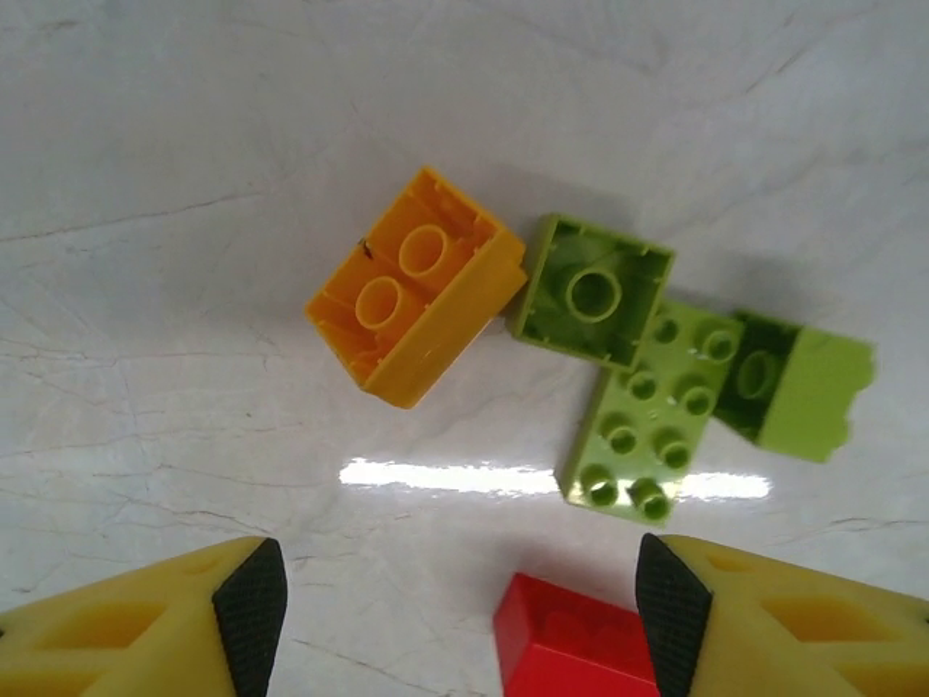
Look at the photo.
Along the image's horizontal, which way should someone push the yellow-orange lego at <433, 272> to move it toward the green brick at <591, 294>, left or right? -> Right.
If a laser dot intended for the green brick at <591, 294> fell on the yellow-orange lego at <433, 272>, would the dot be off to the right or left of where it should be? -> Left.
